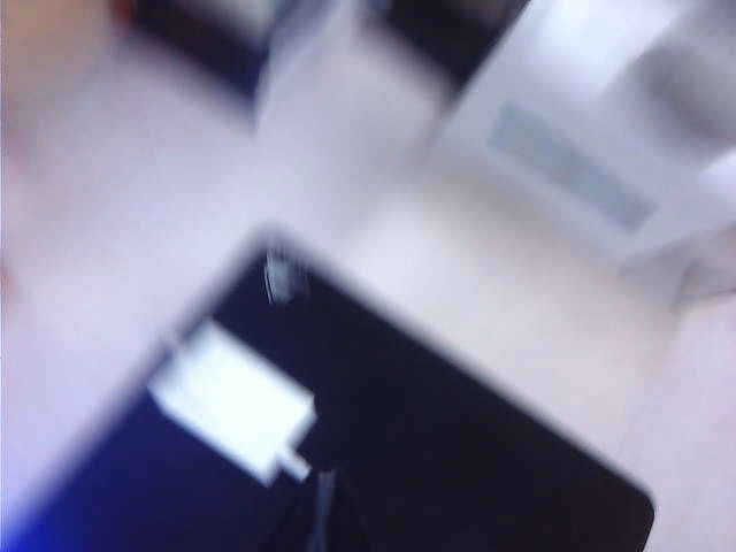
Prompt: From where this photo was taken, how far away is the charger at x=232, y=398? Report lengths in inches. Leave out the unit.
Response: 11.6

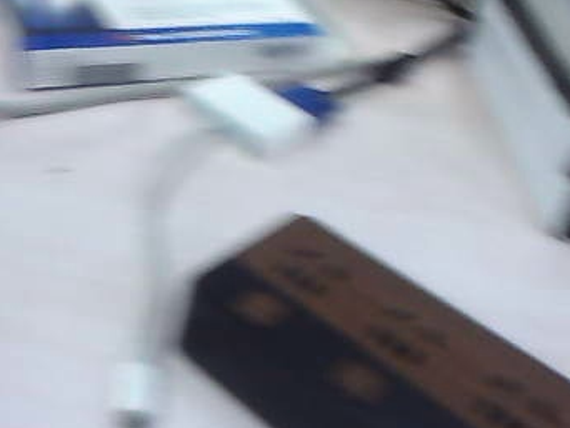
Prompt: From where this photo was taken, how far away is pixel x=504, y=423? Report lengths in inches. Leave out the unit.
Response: 9.4

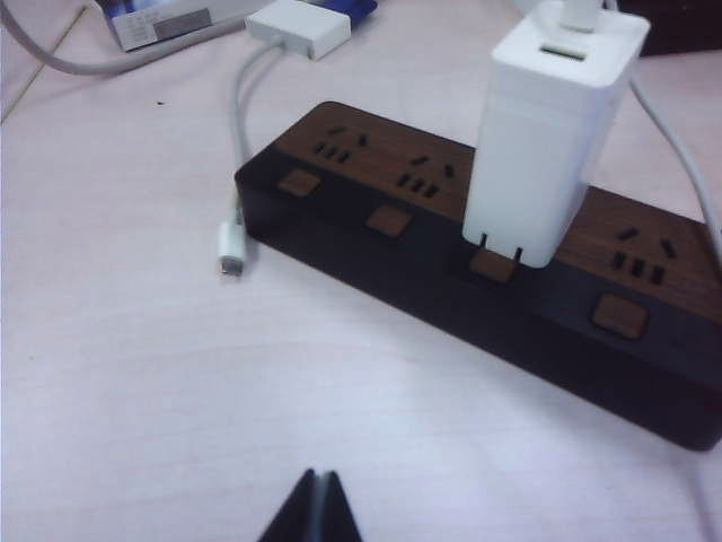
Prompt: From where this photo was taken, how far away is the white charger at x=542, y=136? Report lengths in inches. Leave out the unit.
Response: 5.6

